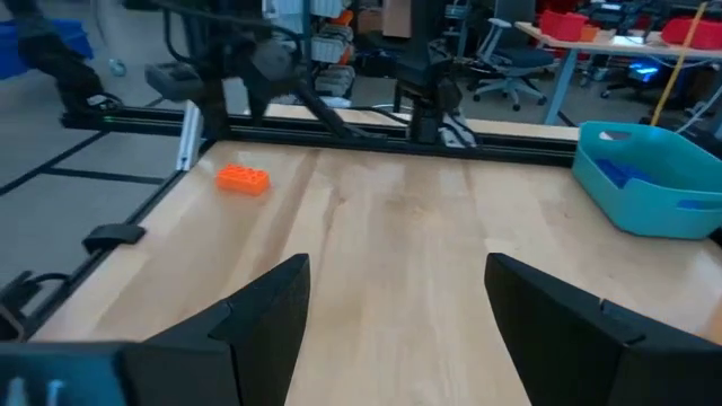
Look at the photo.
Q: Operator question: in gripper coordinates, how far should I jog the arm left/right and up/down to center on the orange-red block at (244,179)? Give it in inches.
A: left by 6.7 in and down by 3.3 in
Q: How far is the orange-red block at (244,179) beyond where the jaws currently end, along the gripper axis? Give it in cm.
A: ~36.9 cm
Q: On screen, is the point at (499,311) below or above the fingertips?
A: below
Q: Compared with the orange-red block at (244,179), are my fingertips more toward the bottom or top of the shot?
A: bottom
